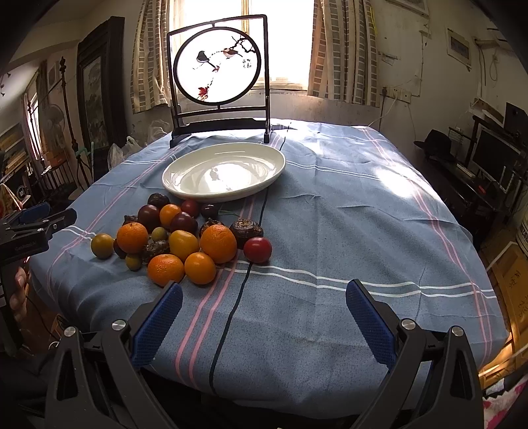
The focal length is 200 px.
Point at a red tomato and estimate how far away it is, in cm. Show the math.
Pixel: (257, 247)
Edges: (243, 250), (272, 250)
Apparent size = 272 - 243 = 29 px
Real size ≈ 3.3 cm
Depth = focal length × real size / apparent size = 200 × 3.3 / 29 = 22.8 cm
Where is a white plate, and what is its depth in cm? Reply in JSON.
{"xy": [226, 172], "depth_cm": 41.6}
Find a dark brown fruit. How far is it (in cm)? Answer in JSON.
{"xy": [244, 230], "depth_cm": 25.3}
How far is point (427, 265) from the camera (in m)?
0.207
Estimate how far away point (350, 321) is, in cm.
16.6
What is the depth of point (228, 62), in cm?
50.2
